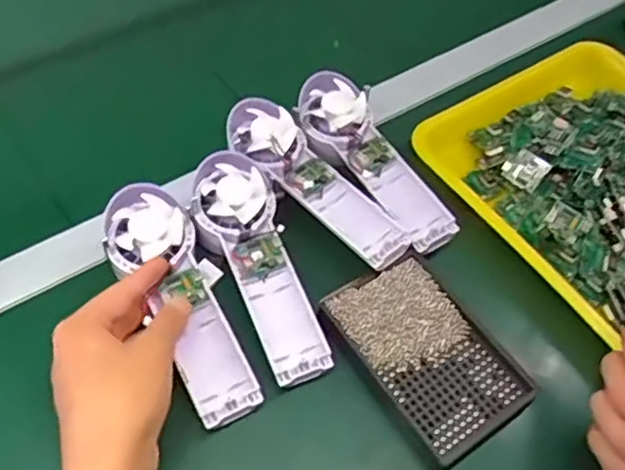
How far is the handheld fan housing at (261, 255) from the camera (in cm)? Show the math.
Edges: (213, 153), (304, 383)
Physical size ≈ 18.3 cm
Apparent size = √((304 - 213)² + (383 - 153)²) = 247 px
Focal length ≈ 630 px
Distance = focal length · physical size / apparent size = 630 · 18.3 / 247 = 46.7 cm
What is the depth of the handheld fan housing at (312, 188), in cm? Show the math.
Edges: (231, 108), (405, 252)
Physical size ≈ 17.8 cm
Apparent size = √((405 - 231)² + (252 - 108)²) = 226 px
Distance = focal length · physical size / apparent size = 630 · 17.8 / 226 = 49.6 cm
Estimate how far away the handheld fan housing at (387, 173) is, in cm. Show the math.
Edges: (310, 76), (434, 251)
Physical size ≈ 17.8 cm
Apparent size = √((434 - 310)² + (251 - 76)²) = 214 px
Distance = focal length · physical size / apparent size = 630 · 17.8 / 214 = 52.4 cm
